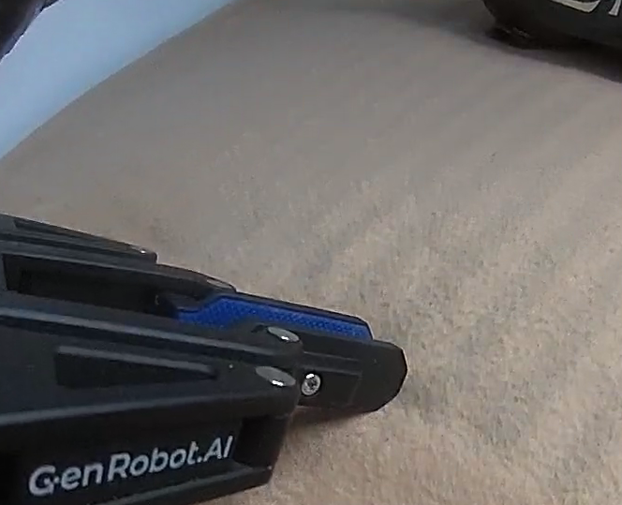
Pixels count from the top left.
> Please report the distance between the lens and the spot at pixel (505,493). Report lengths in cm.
About 12.0cm from the camera.
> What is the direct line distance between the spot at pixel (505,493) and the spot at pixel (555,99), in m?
0.196m
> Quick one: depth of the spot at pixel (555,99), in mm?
I'd estimate 249mm.
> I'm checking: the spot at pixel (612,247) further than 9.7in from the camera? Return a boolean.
False
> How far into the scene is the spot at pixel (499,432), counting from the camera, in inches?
The camera is 5.2in from the spot at pixel (499,432).
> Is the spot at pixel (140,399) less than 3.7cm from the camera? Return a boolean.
False
